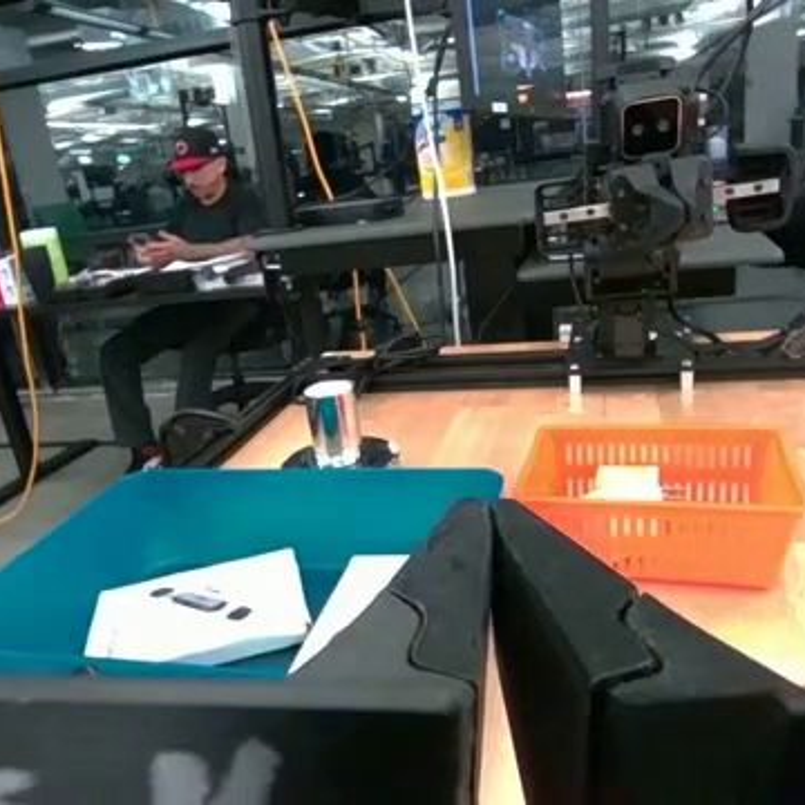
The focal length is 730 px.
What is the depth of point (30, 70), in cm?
329.9
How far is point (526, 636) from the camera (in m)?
0.08
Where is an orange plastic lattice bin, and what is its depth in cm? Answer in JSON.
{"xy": [707, 537], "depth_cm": 38.5}
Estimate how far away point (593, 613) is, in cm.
6.9
